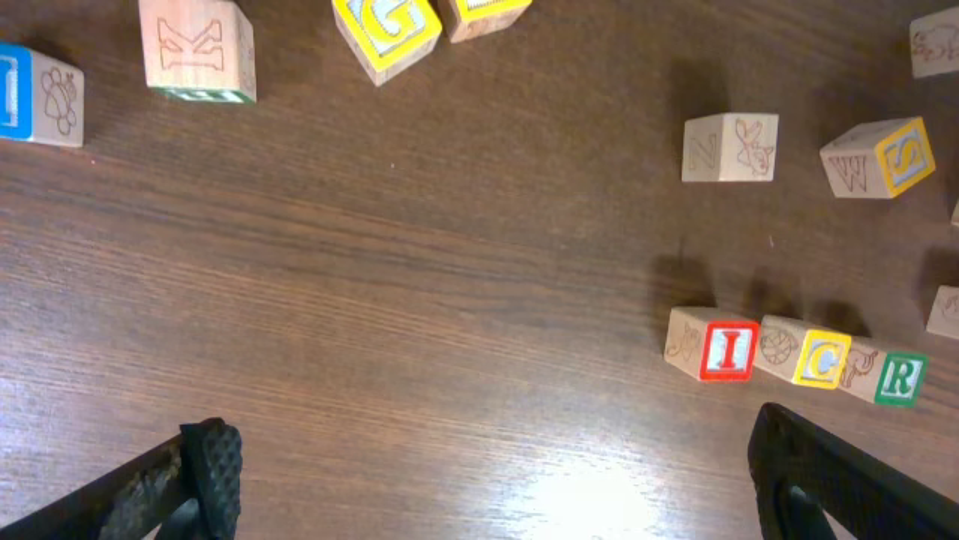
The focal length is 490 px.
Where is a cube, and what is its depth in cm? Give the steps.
Position in the image: (727, 140)
Edge pixels: (730, 114), (730, 180)
Size in the image = 180 − 114 = 66 px
Actual size ≈ 2.9 cm
Distance from the camera = focal length × actual size / size in the image = 490 × 2.9 / 66 = 21.5 cm
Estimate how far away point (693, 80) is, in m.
0.242
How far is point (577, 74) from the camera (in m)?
0.229
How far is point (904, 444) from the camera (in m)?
0.316
